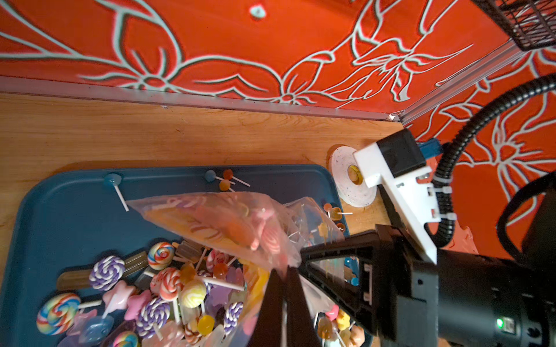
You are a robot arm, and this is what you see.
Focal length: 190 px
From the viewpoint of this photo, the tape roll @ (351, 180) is 39.8 cm away.
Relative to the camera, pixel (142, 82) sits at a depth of 28.0 cm.
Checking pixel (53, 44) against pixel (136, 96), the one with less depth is pixel (53, 44).
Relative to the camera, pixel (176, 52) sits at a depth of 25.6 cm.
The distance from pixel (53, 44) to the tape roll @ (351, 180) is 45.9 cm.
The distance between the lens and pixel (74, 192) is 19.9 cm.
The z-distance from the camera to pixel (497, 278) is 12.9 cm.
